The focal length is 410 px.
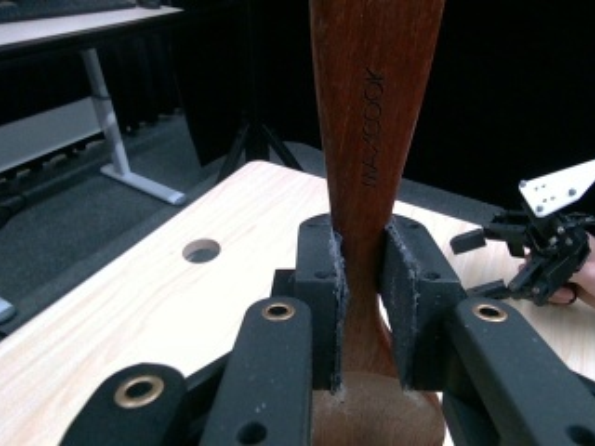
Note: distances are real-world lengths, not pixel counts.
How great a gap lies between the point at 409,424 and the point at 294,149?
1.995m

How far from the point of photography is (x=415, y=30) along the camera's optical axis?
0.227ft

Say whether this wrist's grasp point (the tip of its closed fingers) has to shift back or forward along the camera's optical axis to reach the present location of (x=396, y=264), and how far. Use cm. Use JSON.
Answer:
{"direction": "back", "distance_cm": 2.6}

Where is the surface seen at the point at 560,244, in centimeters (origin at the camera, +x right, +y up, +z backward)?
(26.5, -2.2, -38.8)

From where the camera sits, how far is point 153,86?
7.673 ft

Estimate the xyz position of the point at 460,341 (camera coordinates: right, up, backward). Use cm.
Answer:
(2.8, -2.0, -6.7)

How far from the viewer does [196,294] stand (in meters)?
0.495

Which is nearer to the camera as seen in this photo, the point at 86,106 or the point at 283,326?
the point at 283,326

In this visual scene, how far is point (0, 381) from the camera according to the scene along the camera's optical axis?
403 mm

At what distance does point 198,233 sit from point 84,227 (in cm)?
126.9

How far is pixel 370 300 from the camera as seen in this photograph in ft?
0.347

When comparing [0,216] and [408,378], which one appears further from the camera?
[0,216]

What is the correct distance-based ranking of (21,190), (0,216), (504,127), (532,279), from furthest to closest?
(21,190)
(0,216)
(504,127)
(532,279)

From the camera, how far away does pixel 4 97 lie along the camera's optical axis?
161.5cm

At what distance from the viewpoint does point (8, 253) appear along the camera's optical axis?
1.534 metres

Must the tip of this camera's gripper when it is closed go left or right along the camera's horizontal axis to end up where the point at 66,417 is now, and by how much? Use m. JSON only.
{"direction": "left", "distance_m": 0.225}

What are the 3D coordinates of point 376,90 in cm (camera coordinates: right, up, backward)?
(1.5, 2.5, -7.6)

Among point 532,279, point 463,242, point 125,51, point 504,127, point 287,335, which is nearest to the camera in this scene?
point 287,335

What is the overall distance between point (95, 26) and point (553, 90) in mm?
1297

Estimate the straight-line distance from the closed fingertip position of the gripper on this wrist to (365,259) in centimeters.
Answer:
1.3

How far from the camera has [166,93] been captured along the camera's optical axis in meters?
2.437

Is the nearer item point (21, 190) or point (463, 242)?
point (463, 242)

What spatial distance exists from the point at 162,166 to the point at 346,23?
6.777 feet

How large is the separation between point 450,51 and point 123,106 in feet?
5.702

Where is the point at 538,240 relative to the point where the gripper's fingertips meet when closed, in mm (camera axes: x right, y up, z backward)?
(237, -11, -296)

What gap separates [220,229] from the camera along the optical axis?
0.596m
